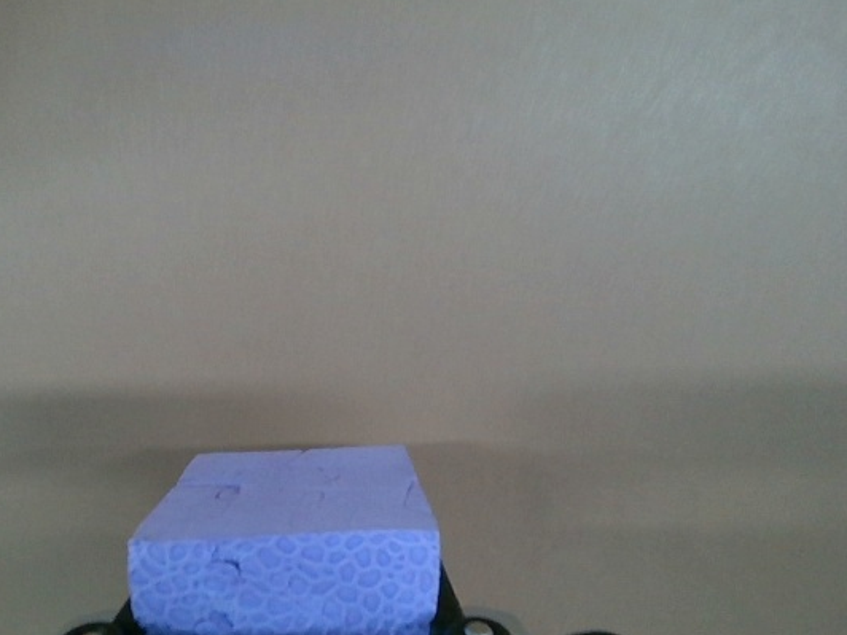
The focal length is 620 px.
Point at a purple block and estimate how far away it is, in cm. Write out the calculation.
Location: (285, 565)
Endpoints: (131, 584), (437, 584)
Size in pixels = 437 - 131 = 306 px
True size ≈ 5.8 cm
Depth = focal length · true size / size in pixels = 620 · 5.8 / 306 = 11.8 cm
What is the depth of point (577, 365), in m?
0.202
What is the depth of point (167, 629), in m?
0.117
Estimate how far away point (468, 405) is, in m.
0.207
